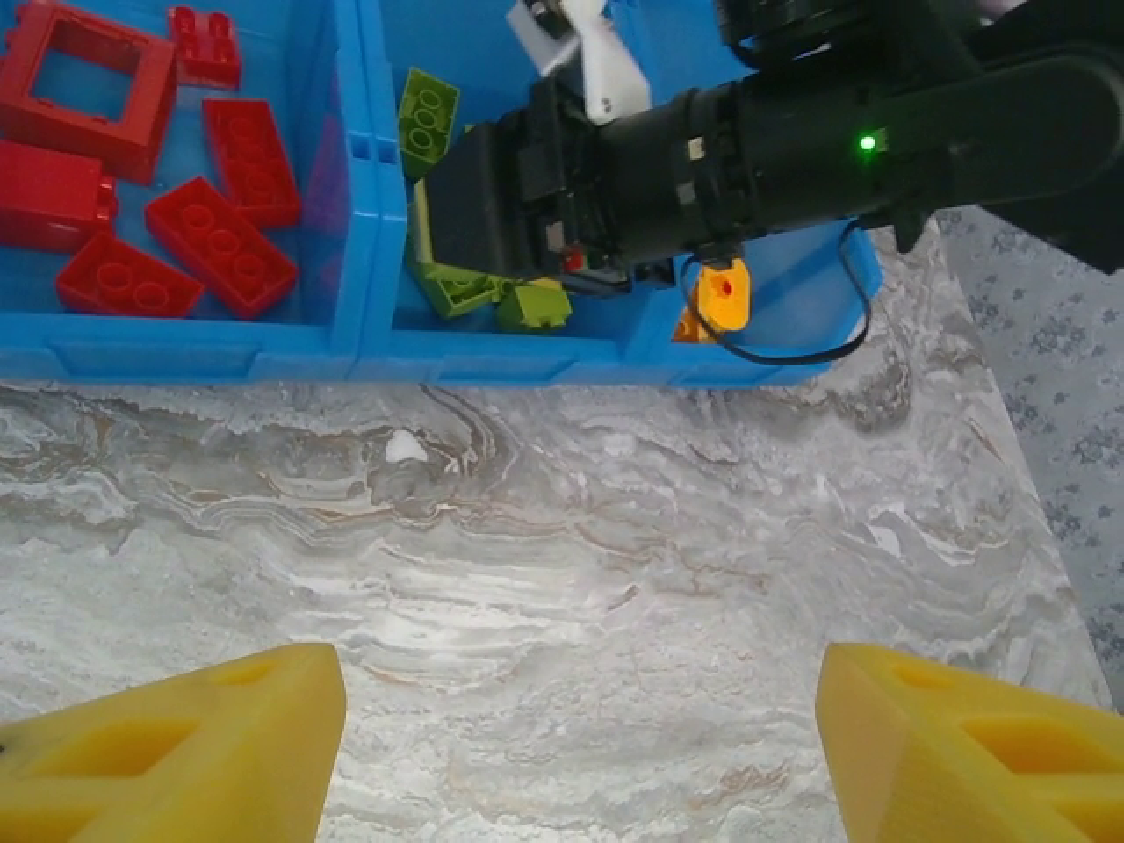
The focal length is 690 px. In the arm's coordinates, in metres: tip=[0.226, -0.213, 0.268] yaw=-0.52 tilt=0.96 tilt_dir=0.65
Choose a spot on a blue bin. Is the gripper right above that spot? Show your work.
Blue bin: pixel (211, 360)
Going straight down, the gripper lands at: (298, 709)
Error right in the picture: about -0.062 m
Error up in the picture: about 0.133 m
Picture right, in the arm's axes = (cos(yaw), sin(yaw)) = (cos(-0.52), sin(-0.52)) = (0.868, -0.497)
Picture up, in the arm's axes = (-sin(yaw), cos(yaw)) = (0.497, 0.868)
Move = error right * picture right + error up * picture up = -0.062 * (0.868, -0.497) + 0.133 * (0.497, 0.868) = (0.012, 0.146) m
Target = tip + move = (0.226, -0.213) + (0.012, 0.146) = (0.238, -0.067) m
Distance to move = sqrt(0.012^2 + 0.146^2) = 0.146 m
Lined up (within 0.02 m)? 0.146 >= 0.02, so no
